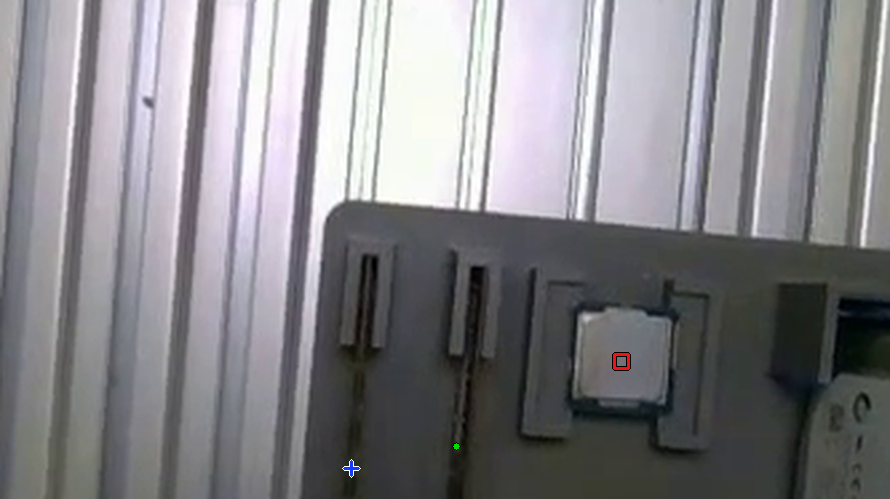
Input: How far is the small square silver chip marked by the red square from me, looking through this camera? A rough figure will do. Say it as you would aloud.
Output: Thirty-six centimetres
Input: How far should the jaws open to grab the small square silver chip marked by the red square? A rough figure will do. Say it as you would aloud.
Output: Three centimetres
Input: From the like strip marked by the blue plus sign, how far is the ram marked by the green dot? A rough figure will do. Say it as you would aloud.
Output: Four centimetres
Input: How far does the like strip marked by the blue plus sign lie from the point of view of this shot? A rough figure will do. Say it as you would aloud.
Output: Thirty-six centimetres
